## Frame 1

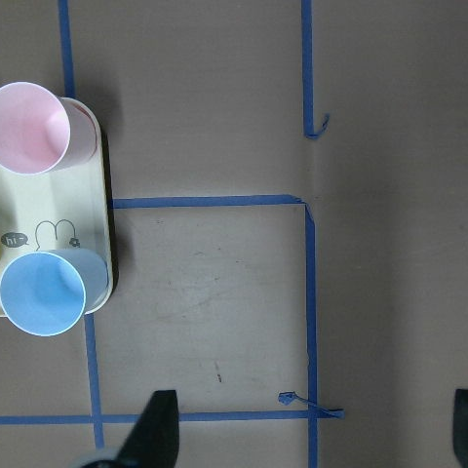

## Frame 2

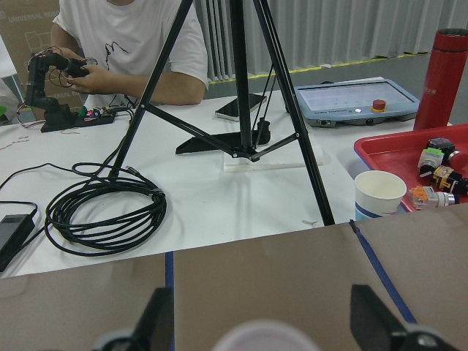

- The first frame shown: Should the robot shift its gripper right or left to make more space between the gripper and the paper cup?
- right
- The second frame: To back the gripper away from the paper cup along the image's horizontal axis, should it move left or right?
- left
